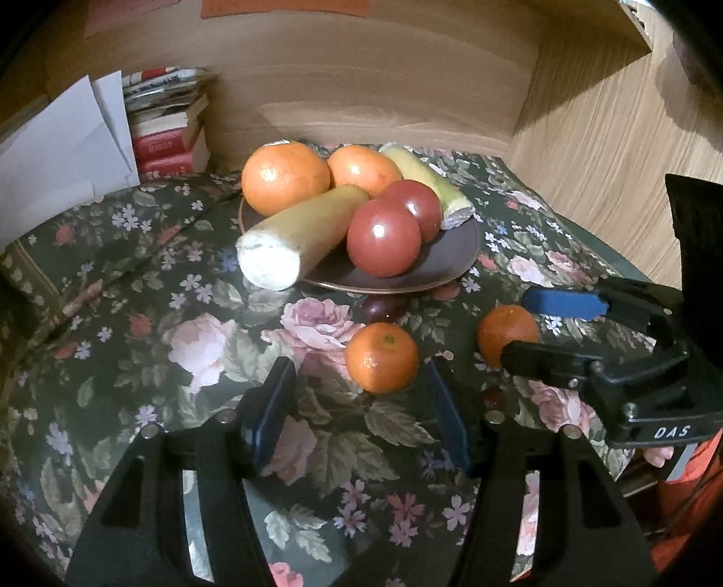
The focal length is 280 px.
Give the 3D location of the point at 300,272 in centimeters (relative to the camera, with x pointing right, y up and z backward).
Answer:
(-2.8, 0.9, -12.6)

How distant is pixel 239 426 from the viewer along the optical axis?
6.9 centimetres

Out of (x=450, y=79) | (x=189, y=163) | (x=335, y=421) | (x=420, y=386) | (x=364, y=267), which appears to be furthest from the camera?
(x=450, y=79)

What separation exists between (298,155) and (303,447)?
0.592 feet

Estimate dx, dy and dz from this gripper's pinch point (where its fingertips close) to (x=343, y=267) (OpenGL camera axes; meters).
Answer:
(-0.011, 0.050, -0.047)

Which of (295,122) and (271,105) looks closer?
(271,105)

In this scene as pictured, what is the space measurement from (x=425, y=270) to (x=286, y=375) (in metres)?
0.120

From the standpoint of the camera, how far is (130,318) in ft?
0.424

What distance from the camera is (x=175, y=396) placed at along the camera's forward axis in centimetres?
10.6

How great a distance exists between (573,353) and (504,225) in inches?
8.66

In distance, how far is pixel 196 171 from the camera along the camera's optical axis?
0.238m

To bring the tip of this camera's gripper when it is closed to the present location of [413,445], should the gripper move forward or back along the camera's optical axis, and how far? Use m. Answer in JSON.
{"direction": "back", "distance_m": 0.021}

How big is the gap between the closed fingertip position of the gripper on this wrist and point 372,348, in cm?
1.7

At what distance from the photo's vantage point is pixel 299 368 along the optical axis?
134 mm

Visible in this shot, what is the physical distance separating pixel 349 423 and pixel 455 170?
15.21 inches

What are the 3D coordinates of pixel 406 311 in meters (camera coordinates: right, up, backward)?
(0.028, -0.013, -0.171)

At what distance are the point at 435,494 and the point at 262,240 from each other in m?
0.136

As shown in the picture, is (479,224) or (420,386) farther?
(479,224)

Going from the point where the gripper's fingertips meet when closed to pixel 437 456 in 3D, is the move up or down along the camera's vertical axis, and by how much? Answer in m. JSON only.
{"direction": "down", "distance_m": 0.040}

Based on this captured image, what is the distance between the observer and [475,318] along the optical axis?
0.171m

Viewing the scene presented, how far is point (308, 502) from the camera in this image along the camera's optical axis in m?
0.085

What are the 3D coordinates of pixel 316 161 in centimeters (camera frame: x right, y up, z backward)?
(-3.3, 9.4, -18.5)

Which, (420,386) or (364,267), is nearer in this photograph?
(420,386)

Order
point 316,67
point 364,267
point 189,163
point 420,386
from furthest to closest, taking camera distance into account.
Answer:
1. point 316,67
2. point 189,163
3. point 364,267
4. point 420,386

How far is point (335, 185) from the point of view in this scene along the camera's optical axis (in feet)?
0.674

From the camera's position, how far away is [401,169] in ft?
0.757

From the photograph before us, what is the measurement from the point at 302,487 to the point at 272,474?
13 millimetres
